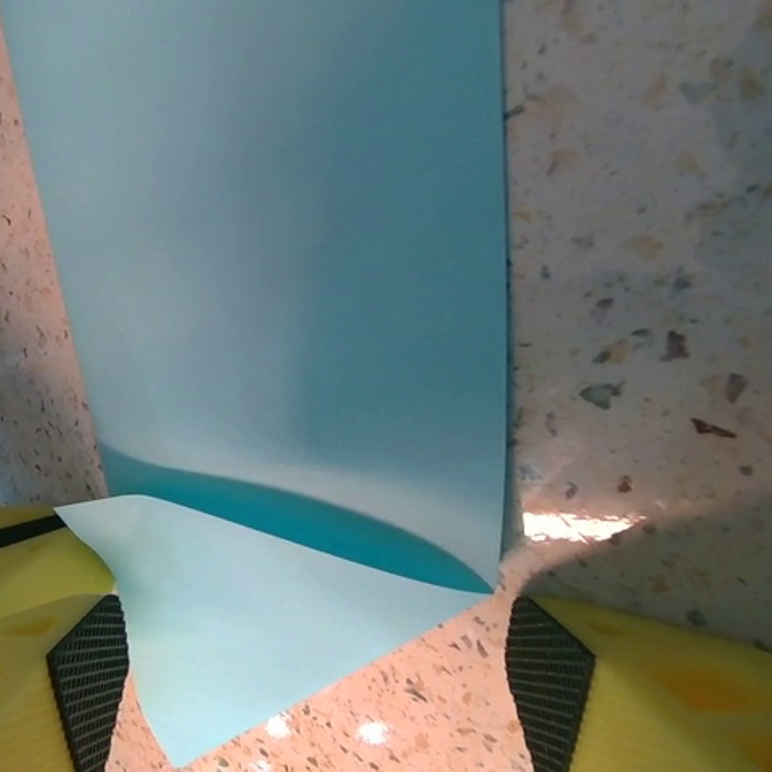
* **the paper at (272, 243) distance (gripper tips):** 5.8cm
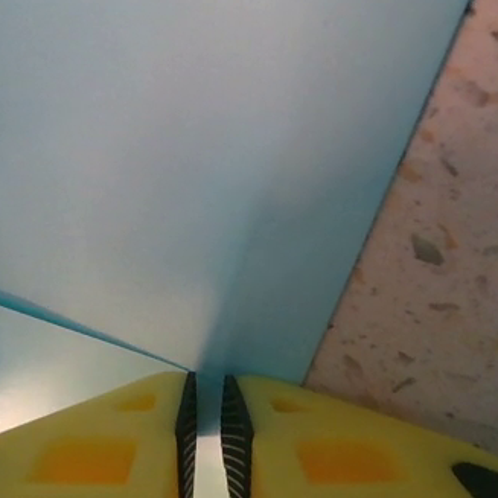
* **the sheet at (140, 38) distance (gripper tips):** 5.6cm
